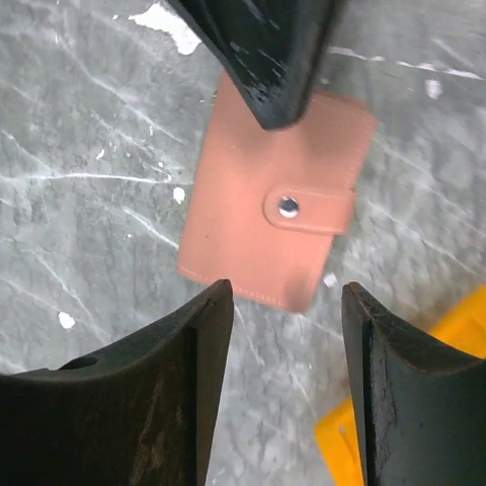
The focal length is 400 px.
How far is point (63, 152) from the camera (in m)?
0.213
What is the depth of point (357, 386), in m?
0.115
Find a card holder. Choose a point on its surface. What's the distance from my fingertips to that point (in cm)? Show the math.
Where the fingertips would meet: at (293, 285), depth ~ 14.9 cm
Card holder: at (272, 196), depth ~ 18.8 cm
Ahead = object depth - fingertip depth = 18.8 - 14.9 = 3.9 cm
Right of the fingertips ~ -1.1 cm
Down from the fingertips ~ -3.7 cm
Distance = sqrt(ahead**2 + right**2 + down**2) = sqrt(3.9**2 + (-1.1)**2 + (-3.7)**2) = 5.5 cm
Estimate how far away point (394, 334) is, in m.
0.090
